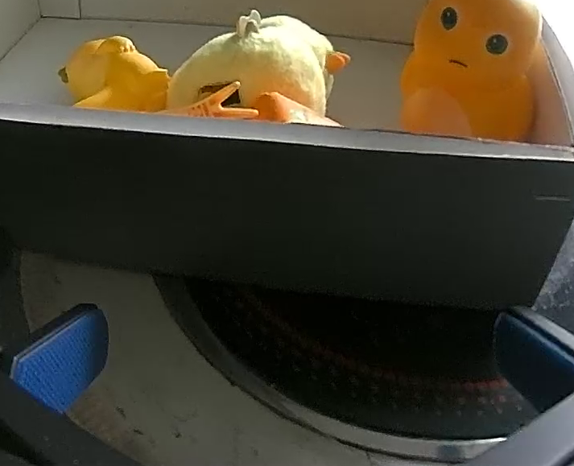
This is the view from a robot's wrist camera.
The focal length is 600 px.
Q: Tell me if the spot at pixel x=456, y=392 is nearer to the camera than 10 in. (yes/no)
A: Yes
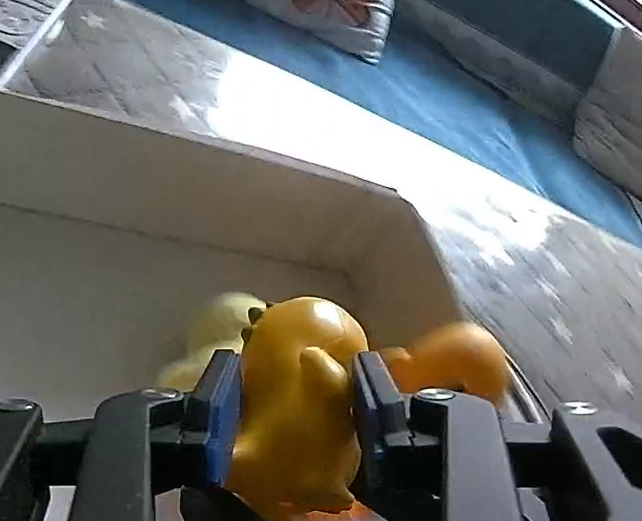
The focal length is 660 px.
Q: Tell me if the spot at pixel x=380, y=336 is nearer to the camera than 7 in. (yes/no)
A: No
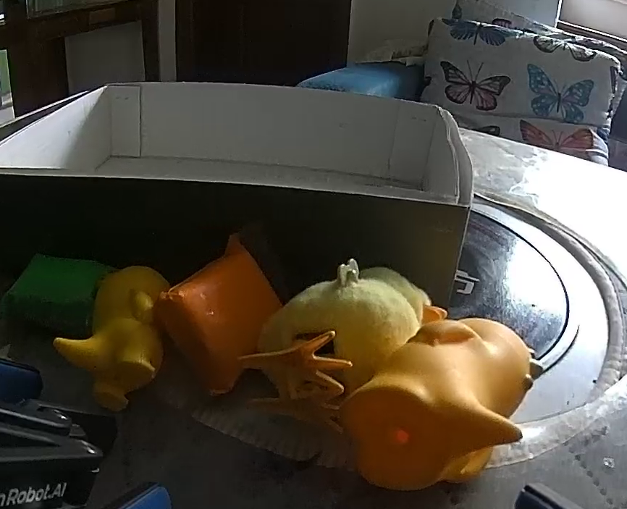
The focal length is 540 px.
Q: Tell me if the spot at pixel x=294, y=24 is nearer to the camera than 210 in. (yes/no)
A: Yes
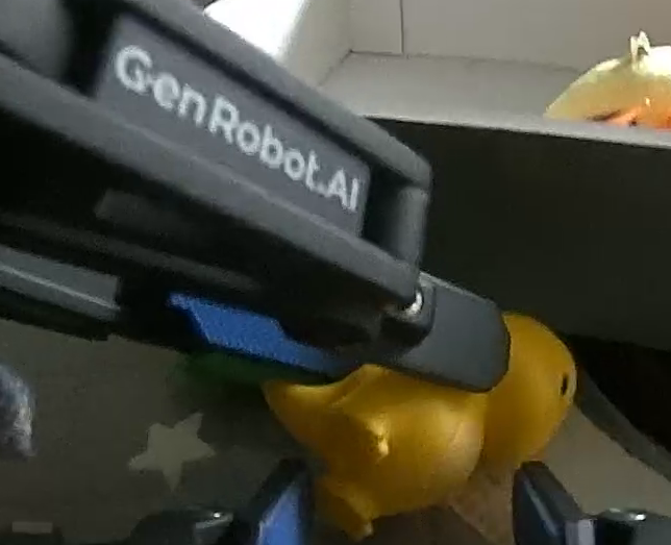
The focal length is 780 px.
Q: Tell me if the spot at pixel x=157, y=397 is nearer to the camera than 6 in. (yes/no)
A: No
